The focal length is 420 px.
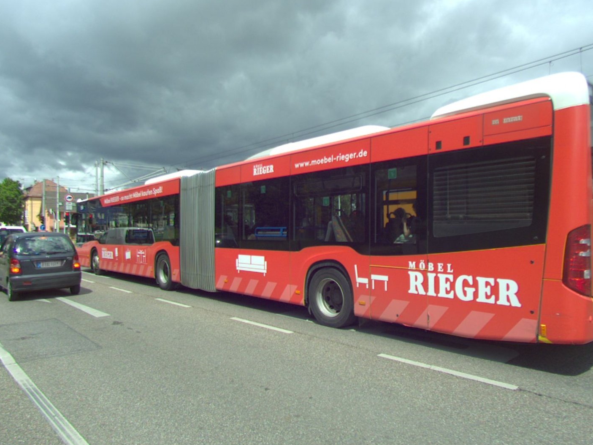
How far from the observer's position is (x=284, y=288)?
279 inches

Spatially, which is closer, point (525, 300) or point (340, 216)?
point (525, 300)

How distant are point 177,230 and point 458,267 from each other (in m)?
6.94

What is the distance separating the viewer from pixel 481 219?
188 inches

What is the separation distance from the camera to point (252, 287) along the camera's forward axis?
7.86 metres

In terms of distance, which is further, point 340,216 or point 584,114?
point 340,216

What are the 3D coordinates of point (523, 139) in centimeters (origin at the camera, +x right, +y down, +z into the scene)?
(231, -81, 431)

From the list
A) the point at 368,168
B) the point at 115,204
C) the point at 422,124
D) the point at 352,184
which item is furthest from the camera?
the point at 115,204

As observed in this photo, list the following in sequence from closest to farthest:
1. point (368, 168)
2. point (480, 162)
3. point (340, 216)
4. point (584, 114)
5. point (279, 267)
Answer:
1. point (584, 114)
2. point (480, 162)
3. point (368, 168)
4. point (340, 216)
5. point (279, 267)

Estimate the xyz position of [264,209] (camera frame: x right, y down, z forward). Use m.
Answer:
(-0.85, -0.33, 10.96)

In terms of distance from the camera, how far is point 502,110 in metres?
4.54

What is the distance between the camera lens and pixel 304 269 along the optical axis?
676cm

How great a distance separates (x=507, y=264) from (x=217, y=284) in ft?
19.3

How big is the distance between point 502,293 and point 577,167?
1408 millimetres

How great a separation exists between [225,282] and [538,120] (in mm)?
6163

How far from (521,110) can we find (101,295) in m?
9.78

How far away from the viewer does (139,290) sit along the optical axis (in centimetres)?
1133

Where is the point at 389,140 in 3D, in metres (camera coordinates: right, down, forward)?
(1.23, -1.05, 5.60)

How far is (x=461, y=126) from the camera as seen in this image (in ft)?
15.9

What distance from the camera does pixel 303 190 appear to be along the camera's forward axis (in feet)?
30.3

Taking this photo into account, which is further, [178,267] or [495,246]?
[178,267]

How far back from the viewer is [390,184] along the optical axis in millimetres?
8378

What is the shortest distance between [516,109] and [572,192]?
102 cm
